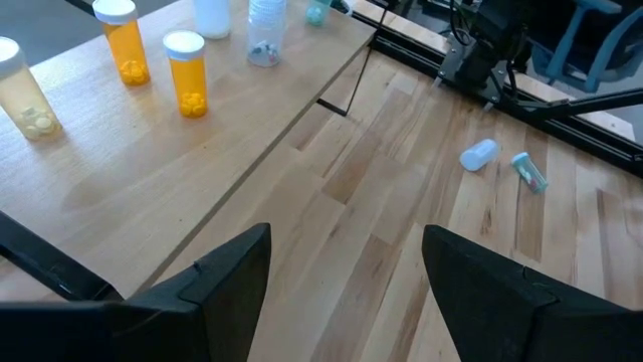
<question>Can I get the width of the small yellow bottle at [184, 43] (cm)?</question>
<answer>It's about 2.2 centimetres across.</answer>
<question>How long is the small yellow bottle at [184, 43] in actual size (cm)?</question>
<answer>Around 6.3 centimetres long.</answer>
<question>Which one is closer to the lens, the pale yellow bottle at [25, 106] or the white bottle at [213, 15], in this image?</question>
<answer>The pale yellow bottle, it seems.</answer>
